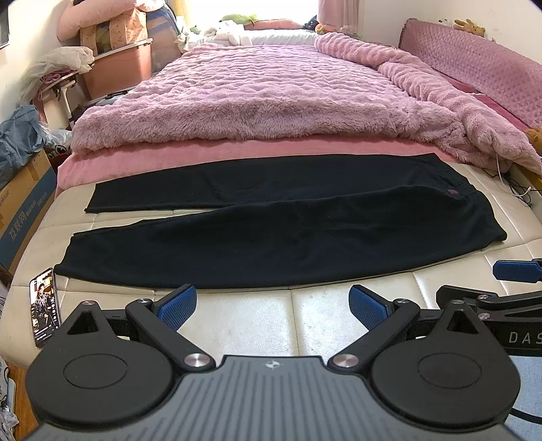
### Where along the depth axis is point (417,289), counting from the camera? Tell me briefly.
Depth: 0.333 m.

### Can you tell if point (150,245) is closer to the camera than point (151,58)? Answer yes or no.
Yes.

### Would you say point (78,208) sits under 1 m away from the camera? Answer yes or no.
Yes.

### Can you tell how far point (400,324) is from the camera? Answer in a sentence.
The camera is 0.075 m from point (400,324).

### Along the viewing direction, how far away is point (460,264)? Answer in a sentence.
Point (460,264) sits about 0.358 m away.

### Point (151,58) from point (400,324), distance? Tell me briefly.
Somewhere around 2.354 m.

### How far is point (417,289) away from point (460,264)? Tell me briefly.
roughly 0.123 m

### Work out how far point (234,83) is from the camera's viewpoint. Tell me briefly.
Roughly 0.782 m.

